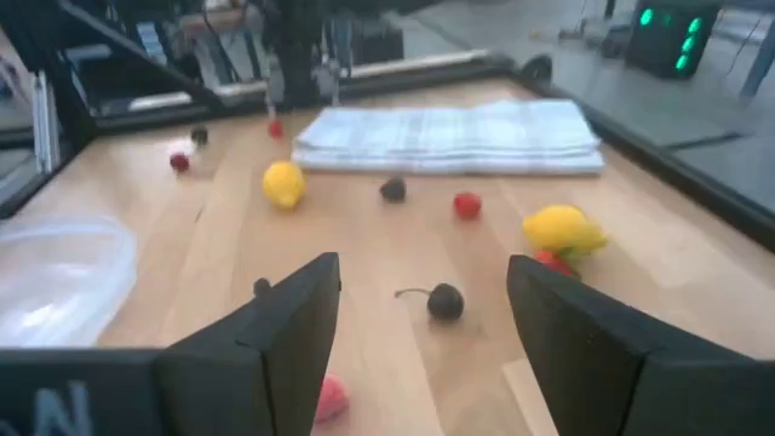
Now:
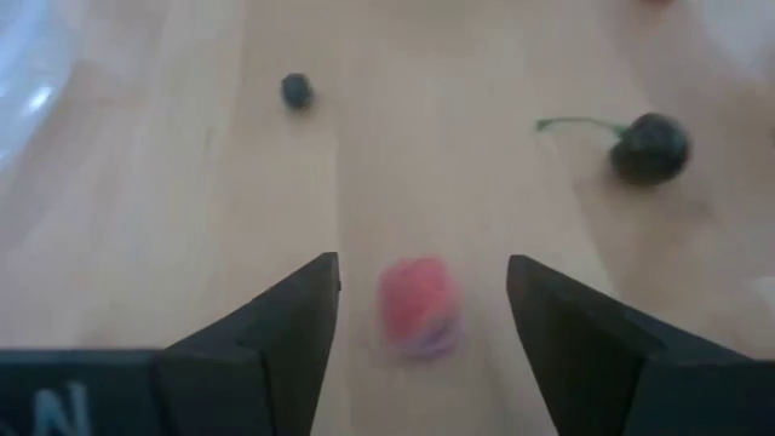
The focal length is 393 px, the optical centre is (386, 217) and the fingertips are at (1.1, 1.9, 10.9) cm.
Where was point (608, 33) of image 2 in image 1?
[440, 238]
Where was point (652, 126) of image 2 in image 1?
[441, 289]
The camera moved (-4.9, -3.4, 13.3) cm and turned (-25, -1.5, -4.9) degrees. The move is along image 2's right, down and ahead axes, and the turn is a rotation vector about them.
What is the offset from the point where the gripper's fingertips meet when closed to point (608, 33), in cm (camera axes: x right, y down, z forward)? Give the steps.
Match in image 1: (440, 238)
Lens distortion: small
Corrected for the turn = (440, 238) rotated by (25, 1.5, 4.9) degrees = (461, 64)
Parallax in x = 461 - 608 = -147 px
Pixels from centre = 461 - 386 = 75 px
Depth = (focal length * move right - pixels from centre * move ahead) / parallax = (393 * (-4.9) - 75 * 13.3) / (-147) = (-1925.7 - 997.5) / (-147) = -2923.2 / (-147) = 19.9 cm
Right of the camera ≈ 11.4 cm
Down from the camera ≈ -9.5 cm
Offset = (right, down, depth) - fingertips = (11.4, -9.5, 19.9) - (1.1, 1.9, 10.9) = (10.3, -11.4, 9.0) cm
Between the fingers? no
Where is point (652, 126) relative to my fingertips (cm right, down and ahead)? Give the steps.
Match in image 1: (441, 289)
Lens distortion: small
Corrected for the turn = (441, 289) rotated by (25, 1.5, 4.9) degrees = (454, 120)
Parallax in x = 454 - 652 = -198 px
Pixels from centre = 454 - 386 = 68 px
Depth = (focal length * move right - pixels from centre * move ahead) / parallax = (393 * (-4.9) - 68 * 13.3) / (-198) = (-1925.7 - 904.4) / (-198) = -2830.1 / (-198) = 14.3 cm
Right of the camera ≈ 9.8 cm
Down from the camera ≈ -3.4 cm
Offset = (right, down, depth) - fingertips = (9.8, -3.4, 14.3) - (1.1, 1.9, 10.9) = (8.7, -5.3, 3.4) cm
Between the fingers? no
